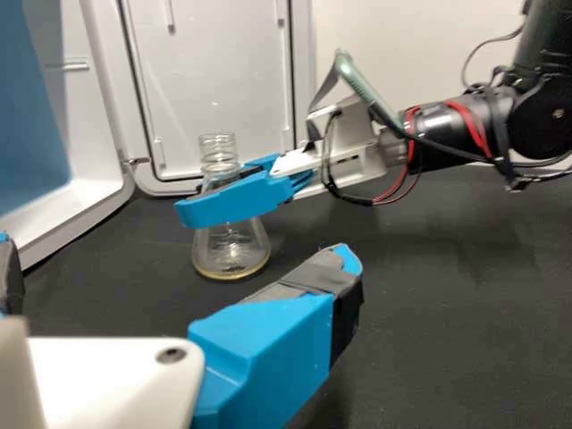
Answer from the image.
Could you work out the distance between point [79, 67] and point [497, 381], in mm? About 553 mm.
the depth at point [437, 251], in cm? Depth: 42.2 cm.
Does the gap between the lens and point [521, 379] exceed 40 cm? nope
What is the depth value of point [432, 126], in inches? I'd say 13.2 in.
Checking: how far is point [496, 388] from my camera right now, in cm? The camera is 26.7 cm from point [496, 388].
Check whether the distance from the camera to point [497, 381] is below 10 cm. nope
